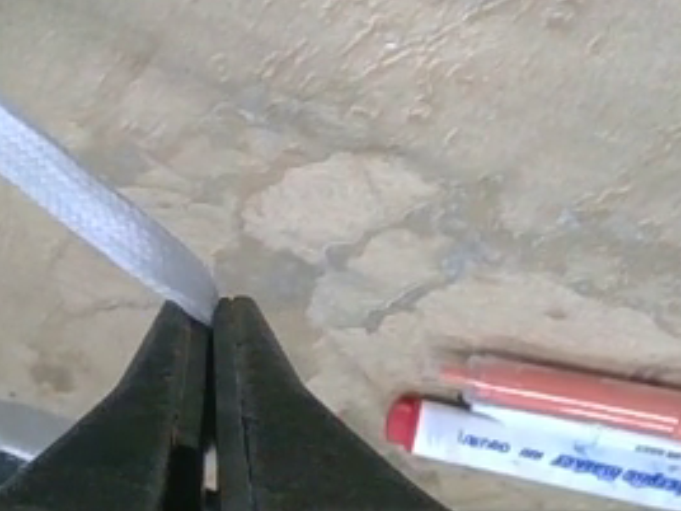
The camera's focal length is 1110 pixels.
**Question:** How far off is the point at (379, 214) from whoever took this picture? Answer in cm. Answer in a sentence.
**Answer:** The point at (379, 214) lies at roughly 24 cm from the camera.

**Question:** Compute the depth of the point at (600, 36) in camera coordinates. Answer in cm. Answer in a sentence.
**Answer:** The z-distance from the camera to the point at (600, 36) is 21 cm.

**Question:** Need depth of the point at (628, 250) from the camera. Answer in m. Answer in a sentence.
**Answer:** The point at (628, 250) appears at a camera distance of 0.24 m.

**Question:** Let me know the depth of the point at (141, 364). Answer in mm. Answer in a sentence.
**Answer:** Relative to the camera, the point at (141, 364) sits at a depth of 116 mm.

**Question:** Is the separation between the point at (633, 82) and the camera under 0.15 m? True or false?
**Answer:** false

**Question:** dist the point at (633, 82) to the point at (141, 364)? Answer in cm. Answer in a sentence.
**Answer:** A string stretched from the point at (633, 82) to the point at (141, 364) would measure 13 cm.

